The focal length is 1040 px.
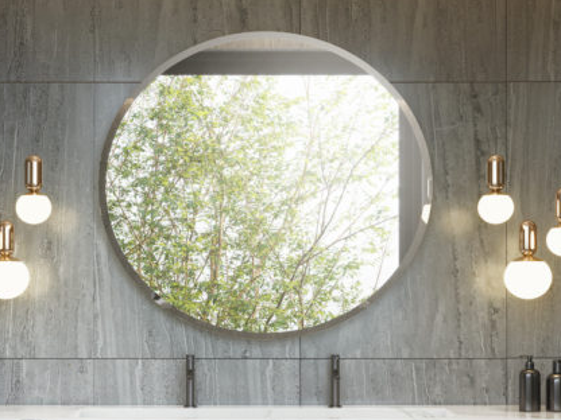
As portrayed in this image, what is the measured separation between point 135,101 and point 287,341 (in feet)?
3.24

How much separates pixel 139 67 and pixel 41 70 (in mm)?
344

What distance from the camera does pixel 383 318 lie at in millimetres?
3600

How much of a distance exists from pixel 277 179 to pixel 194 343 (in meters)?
0.64

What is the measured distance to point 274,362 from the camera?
11.7 ft

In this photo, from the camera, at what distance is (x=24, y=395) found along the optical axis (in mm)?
3542

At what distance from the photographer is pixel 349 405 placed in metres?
3.55

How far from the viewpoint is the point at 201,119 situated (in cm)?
360

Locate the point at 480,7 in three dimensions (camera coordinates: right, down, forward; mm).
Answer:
(697, -706, 3704)

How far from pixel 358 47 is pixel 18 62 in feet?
3.89

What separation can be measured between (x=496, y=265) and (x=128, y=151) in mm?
1341

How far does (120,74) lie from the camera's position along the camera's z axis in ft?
11.9

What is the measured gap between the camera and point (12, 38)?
142 inches

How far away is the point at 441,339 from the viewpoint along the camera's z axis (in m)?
3.61

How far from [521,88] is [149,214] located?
137cm

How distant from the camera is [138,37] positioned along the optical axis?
11.9 ft

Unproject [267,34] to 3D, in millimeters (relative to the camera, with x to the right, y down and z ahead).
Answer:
(-47, -608, 3631)

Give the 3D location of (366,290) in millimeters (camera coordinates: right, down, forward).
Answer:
(292, 277, 3561)
